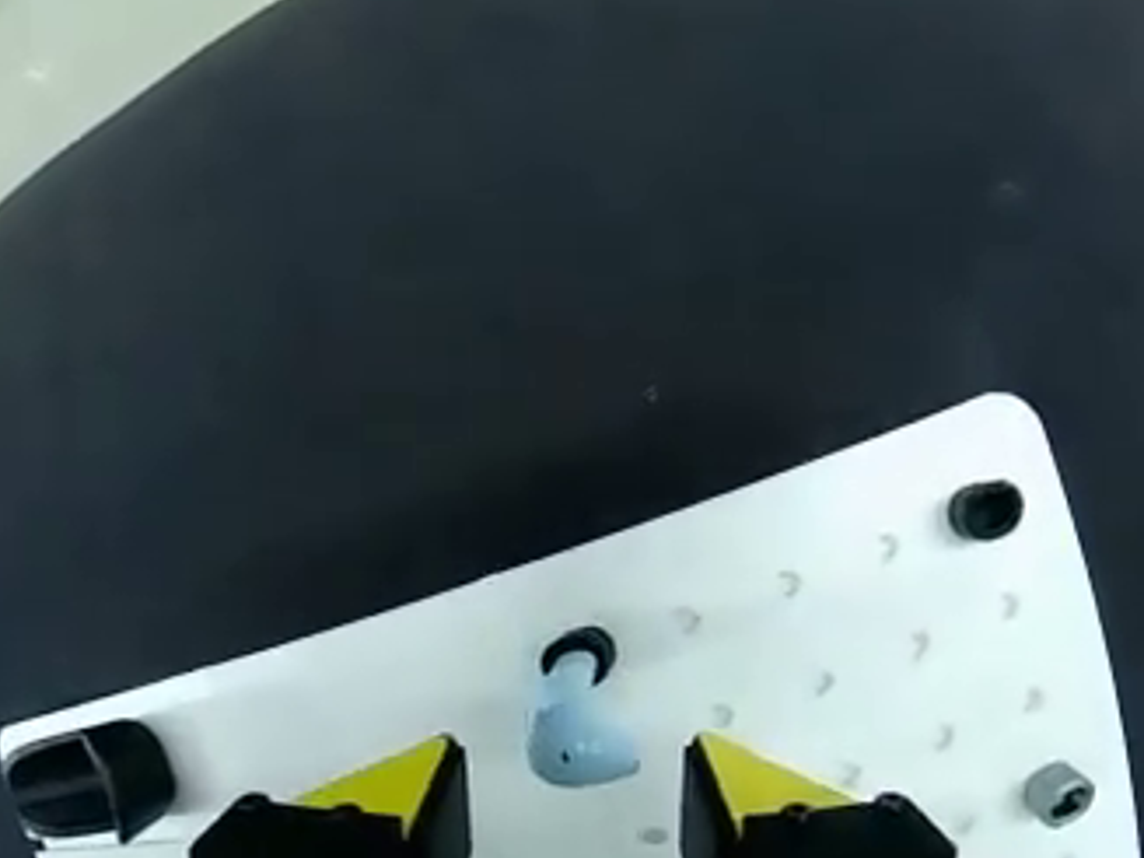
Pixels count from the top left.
- The blue earbud less wide than 1.4 inches?
- yes
- What's the camera's distance to the blue earbud? A rough figure will do.
- approx. 4 inches
